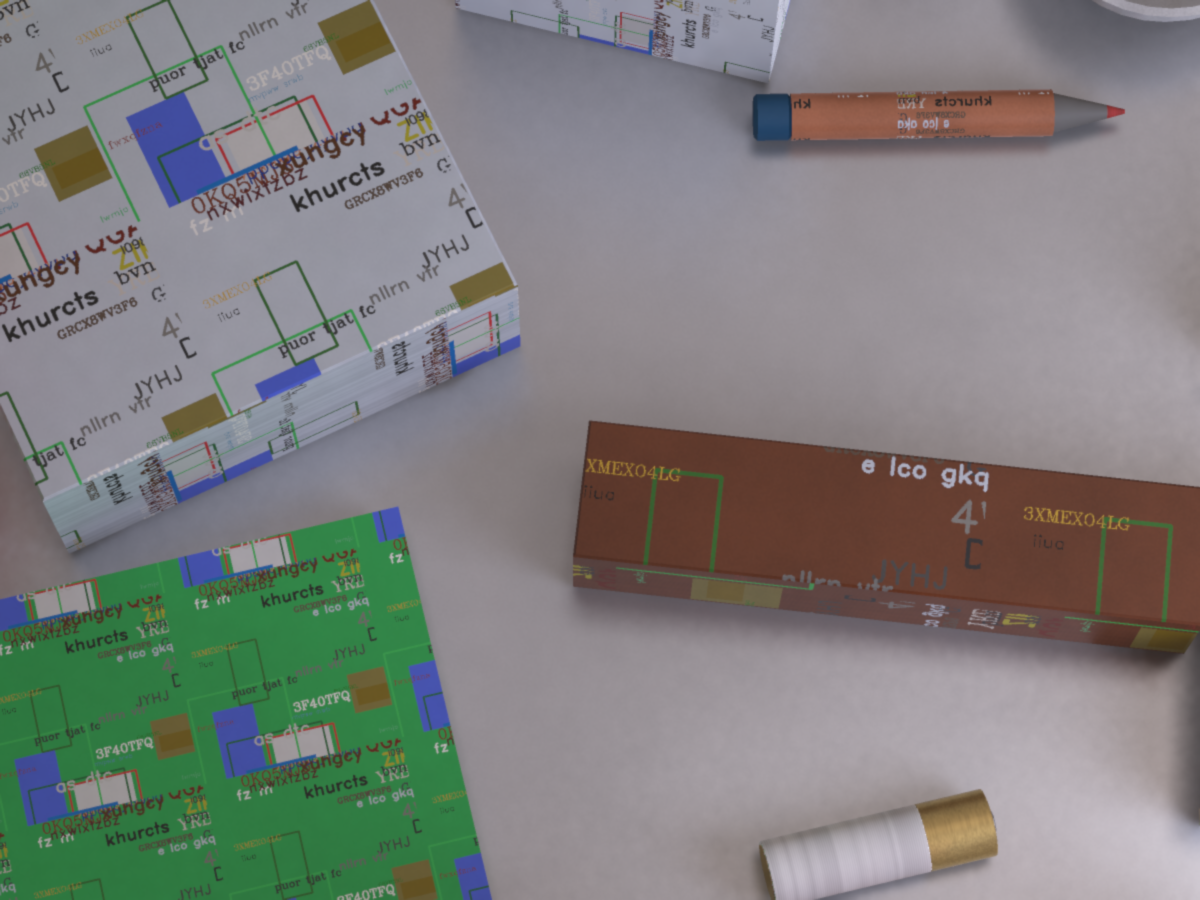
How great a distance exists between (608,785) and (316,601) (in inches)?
4.19

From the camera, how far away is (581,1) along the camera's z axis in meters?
1.209

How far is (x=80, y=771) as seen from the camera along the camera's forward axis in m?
1.152

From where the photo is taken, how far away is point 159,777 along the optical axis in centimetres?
115.1

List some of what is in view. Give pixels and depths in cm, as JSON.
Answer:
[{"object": "battery", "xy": [879, 847], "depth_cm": 114.3}]

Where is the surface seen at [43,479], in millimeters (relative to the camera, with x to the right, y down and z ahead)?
(-166, 9, 1132)

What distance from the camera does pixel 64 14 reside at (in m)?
1.174

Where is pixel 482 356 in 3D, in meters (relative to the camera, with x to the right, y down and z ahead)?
(-0.037, -0.030, 1.200)

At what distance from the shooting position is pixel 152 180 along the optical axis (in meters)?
1.158

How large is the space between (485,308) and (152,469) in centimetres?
11.2

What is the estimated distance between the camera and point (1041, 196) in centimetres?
122.5

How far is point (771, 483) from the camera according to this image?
1.158 meters

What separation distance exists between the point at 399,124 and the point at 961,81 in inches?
7.65

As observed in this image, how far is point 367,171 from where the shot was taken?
1.160m

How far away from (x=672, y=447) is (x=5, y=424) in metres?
0.215
